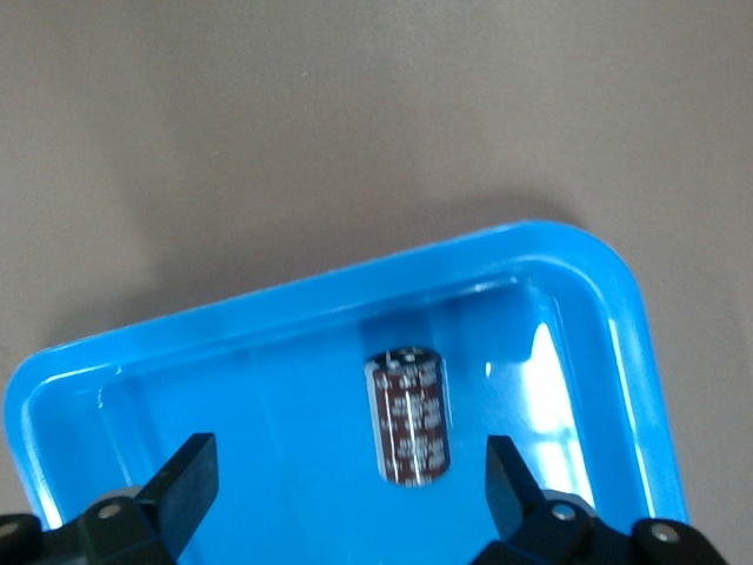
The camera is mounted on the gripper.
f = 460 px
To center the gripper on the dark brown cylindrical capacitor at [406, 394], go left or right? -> right
